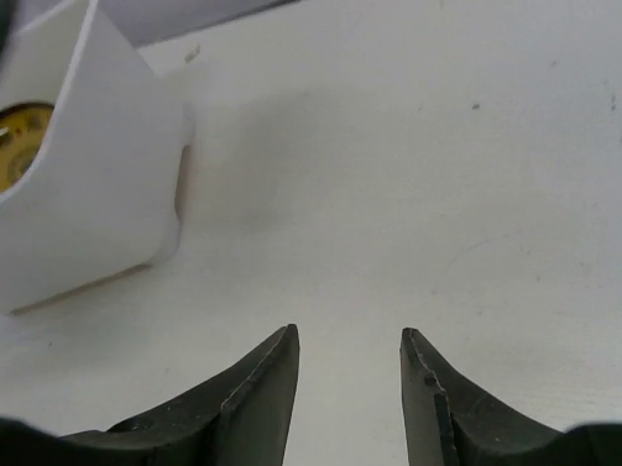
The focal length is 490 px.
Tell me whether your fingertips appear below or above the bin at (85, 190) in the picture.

The fingertips appear below the bin at (85, 190) in the picture.

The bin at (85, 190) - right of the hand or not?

no

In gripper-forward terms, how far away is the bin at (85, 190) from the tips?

That'd be 24cm.

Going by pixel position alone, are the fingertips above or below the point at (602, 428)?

In the image, the fingertips are above the point at (602, 428).

